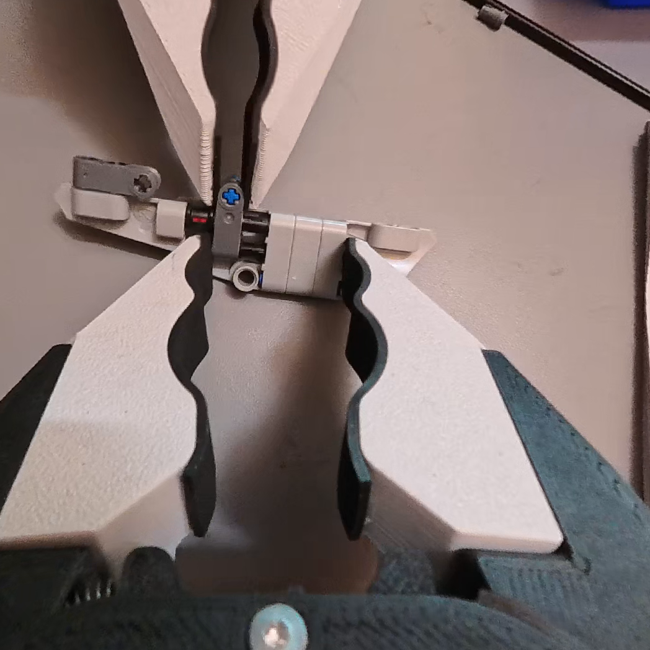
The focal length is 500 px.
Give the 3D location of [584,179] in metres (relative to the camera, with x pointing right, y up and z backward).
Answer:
(0.090, 0.052, -0.183)

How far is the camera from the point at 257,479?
5.56 inches

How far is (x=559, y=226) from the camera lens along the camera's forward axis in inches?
6.96

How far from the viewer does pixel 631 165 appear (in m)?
0.188

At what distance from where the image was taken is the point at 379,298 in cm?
10.8

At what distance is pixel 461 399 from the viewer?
85 millimetres

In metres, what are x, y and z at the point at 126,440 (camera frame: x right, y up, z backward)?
(-0.030, -0.017, -0.073)

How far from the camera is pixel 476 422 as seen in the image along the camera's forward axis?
0.268 feet

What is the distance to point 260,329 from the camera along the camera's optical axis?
150 millimetres

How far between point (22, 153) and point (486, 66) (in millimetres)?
167

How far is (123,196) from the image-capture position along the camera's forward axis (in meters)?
0.135

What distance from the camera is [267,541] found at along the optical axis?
0.454 ft

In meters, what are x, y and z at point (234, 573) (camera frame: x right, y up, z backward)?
(-0.025, -0.065, -0.135)
